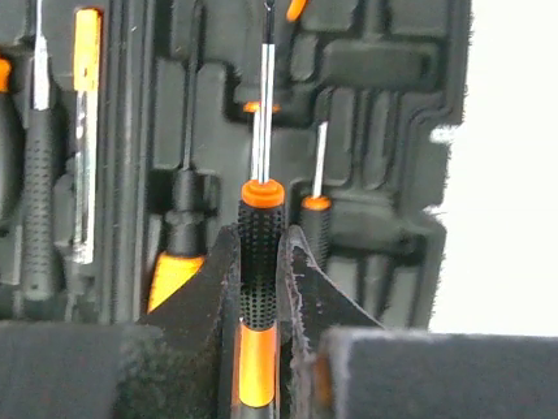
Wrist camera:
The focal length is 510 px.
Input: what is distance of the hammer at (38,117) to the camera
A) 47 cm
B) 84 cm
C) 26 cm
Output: C)
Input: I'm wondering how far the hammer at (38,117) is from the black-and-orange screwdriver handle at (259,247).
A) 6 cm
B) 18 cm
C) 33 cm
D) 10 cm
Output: B)
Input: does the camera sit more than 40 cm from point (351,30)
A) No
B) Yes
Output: A)
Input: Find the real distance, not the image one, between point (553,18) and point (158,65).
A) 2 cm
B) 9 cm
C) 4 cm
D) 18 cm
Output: D)
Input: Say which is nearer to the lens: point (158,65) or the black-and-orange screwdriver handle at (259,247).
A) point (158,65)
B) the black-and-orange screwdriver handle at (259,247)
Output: B)
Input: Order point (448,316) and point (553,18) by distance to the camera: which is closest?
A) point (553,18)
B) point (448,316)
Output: A)
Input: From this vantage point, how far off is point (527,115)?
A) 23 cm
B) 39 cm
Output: A)
